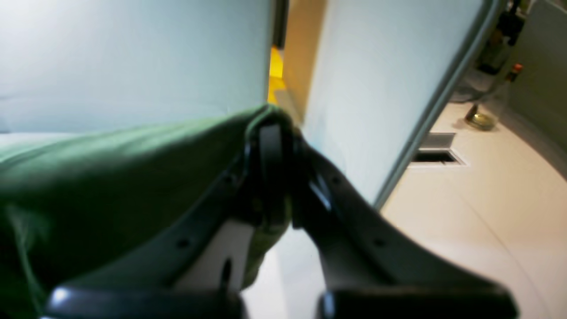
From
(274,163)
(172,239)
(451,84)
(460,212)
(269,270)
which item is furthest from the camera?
(460,212)

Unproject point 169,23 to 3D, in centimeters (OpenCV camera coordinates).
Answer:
(-22.9, -27.4, 48.5)

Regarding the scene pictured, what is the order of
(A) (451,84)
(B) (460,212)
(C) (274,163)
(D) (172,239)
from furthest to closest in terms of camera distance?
(B) (460,212) → (A) (451,84) → (C) (274,163) → (D) (172,239)

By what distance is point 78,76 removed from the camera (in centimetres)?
51.6

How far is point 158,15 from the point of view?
18.61 inches

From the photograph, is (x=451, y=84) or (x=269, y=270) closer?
(x=451, y=84)

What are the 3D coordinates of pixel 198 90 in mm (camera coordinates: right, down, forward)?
(-206, -166, 581)

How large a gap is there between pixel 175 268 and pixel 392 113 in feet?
1.231

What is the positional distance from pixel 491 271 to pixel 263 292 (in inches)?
17.98

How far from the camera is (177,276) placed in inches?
1.93

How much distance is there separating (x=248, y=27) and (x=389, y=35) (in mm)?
296

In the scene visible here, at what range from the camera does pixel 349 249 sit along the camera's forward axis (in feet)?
0.204

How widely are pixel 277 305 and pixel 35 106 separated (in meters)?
0.672

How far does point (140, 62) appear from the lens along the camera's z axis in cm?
52.1

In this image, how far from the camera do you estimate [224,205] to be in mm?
73

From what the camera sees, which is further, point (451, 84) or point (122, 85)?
point (122, 85)

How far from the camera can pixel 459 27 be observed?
10.04 inches

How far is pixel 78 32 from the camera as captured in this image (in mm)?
466

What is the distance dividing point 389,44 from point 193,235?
0.395 meters

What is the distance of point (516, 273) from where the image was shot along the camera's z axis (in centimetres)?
48.5

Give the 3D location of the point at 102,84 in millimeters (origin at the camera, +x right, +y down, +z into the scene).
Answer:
(-403, -168, 535)

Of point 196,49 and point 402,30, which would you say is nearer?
point 402,30

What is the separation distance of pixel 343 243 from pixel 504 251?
26.47 inches
